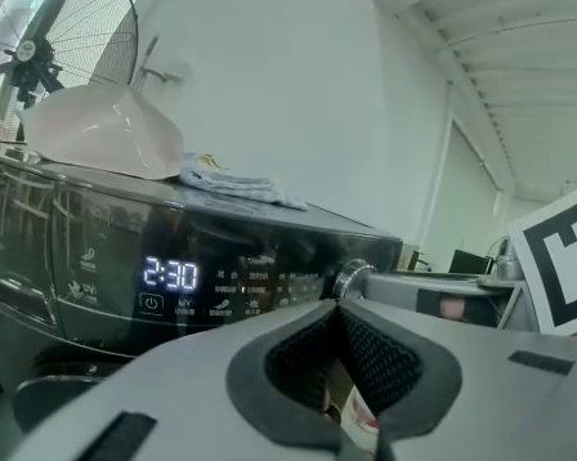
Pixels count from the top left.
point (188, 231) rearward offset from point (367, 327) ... 6 centimeters
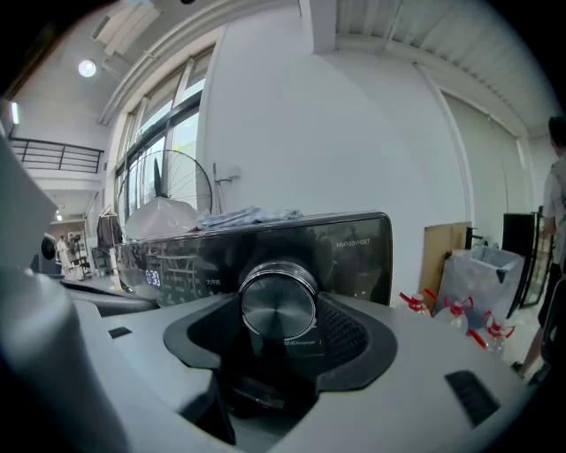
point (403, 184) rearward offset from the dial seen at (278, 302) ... 62 centimeters
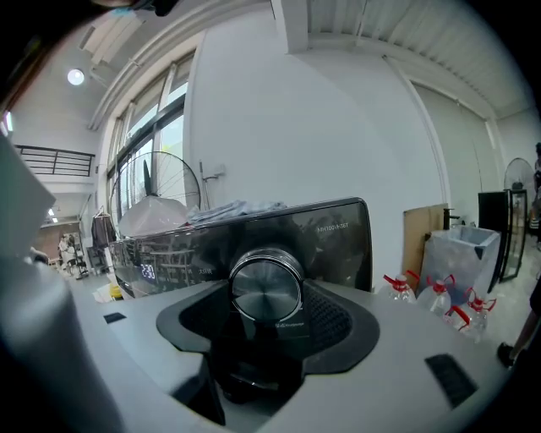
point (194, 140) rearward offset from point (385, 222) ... 20 centimeters
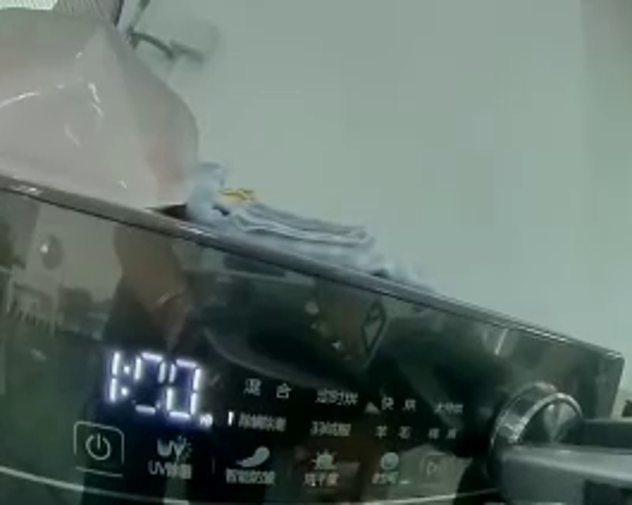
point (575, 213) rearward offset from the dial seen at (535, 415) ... 91 centimeters
